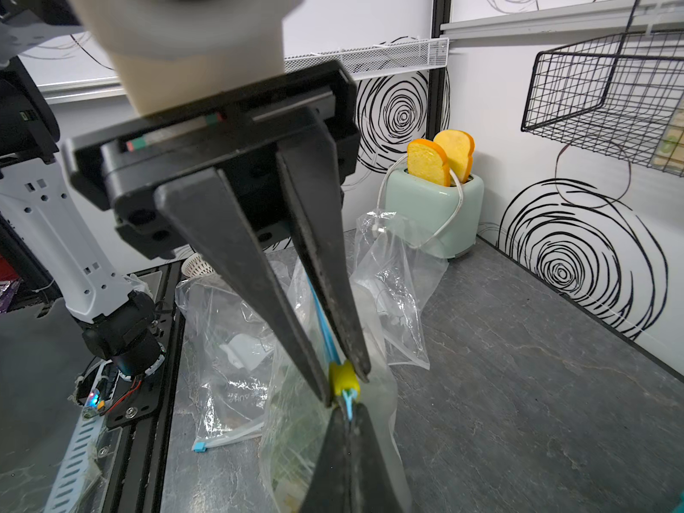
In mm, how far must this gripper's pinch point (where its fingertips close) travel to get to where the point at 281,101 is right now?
107

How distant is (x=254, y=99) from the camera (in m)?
0.101

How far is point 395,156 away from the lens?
82.9 centimetres

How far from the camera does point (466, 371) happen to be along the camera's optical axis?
444 mm

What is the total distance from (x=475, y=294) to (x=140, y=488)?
0.595 metres

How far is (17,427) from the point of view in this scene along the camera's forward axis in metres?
0.445

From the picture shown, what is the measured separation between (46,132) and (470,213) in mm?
656

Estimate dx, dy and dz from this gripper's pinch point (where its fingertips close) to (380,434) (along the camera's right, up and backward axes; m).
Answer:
(0.014, -0.020, -0.025)

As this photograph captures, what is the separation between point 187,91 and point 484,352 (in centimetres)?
50.9

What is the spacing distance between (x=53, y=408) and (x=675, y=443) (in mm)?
874

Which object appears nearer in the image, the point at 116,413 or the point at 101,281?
the point at 101,281

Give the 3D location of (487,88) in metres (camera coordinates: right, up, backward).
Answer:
(0.324, 0.347, -0.626)

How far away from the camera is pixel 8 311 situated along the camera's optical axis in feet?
2.192

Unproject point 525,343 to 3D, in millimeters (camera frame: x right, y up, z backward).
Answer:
(307, -136, -472)

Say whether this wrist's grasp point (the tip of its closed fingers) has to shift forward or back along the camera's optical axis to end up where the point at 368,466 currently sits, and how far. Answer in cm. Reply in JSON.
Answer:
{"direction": "back", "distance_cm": 2.8}

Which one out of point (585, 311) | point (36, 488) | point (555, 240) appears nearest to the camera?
point (36, 488)

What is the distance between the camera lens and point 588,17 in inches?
15.86

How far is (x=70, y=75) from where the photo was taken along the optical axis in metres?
0.532

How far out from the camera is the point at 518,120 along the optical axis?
22.78 inches

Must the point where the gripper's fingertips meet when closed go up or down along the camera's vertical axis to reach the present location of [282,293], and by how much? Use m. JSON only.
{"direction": "up", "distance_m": 0.039}

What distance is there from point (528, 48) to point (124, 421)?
88.8 centimetres

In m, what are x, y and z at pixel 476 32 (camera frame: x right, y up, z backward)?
(0.283, 0.438, -0.592)

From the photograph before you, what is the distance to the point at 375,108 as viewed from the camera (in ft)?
2.455

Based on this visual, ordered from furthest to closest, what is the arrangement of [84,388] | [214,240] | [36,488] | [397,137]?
[397,137], [84,388], [36,488], [214,240]

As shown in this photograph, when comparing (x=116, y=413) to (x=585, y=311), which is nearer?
(x=116, y=413)

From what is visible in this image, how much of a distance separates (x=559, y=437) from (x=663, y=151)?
325 millimetres

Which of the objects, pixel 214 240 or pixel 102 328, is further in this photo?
pixel 102 328
